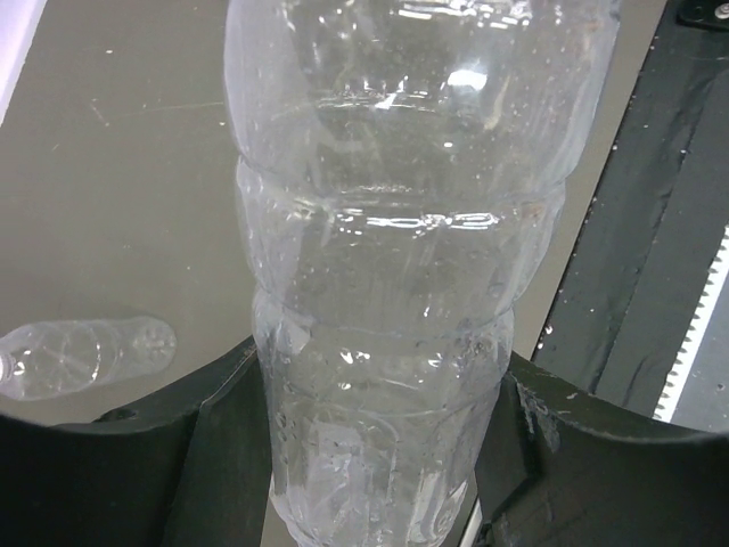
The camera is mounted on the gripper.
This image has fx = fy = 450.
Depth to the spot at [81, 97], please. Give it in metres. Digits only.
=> 0.548
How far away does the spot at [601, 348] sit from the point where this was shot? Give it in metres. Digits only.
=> 0.413
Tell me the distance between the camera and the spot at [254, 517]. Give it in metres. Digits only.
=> 0.103
